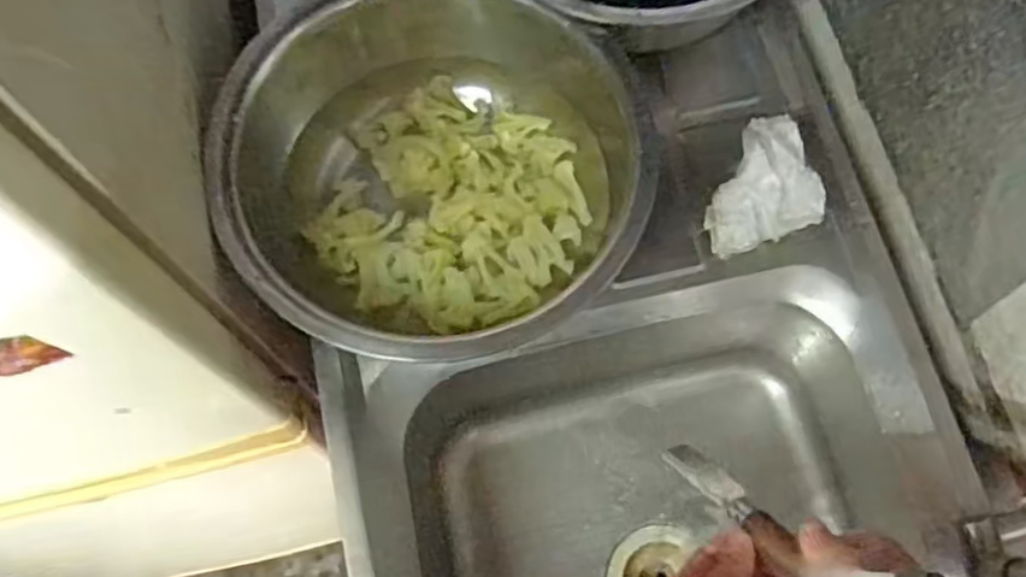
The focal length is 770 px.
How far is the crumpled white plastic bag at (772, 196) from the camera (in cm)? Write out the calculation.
Opposite edges: (753, 118), (753, 251)
Physical size ≈ 11.5 cm
Size in the image = 251 - 118 = 133 px
Depth = focal length * physical size / size in the image = 770 * 11.5 / 133 = 66.6 cm
